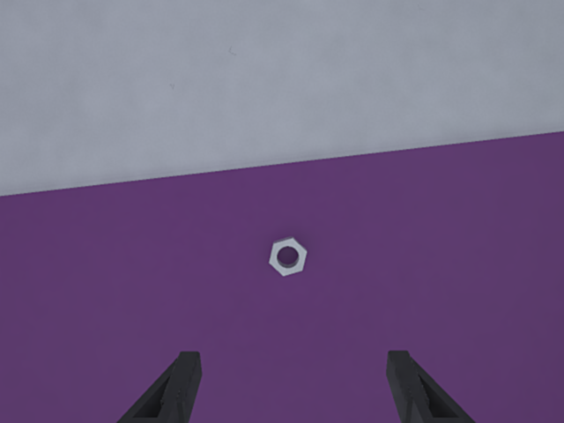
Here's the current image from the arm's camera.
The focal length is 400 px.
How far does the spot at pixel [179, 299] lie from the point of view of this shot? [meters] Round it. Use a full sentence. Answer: The distance between the lens and the spot at pixel [179, 299] is 0.20 m.
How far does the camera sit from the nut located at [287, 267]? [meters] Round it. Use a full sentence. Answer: The camera is separated from the nut located at [287, 267] by 0.19 m.
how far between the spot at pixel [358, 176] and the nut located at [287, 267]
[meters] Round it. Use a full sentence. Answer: The real-world distance between the spot at pixel [358, 176] and the nut located at [287, 267] is approximately 0.06 m.
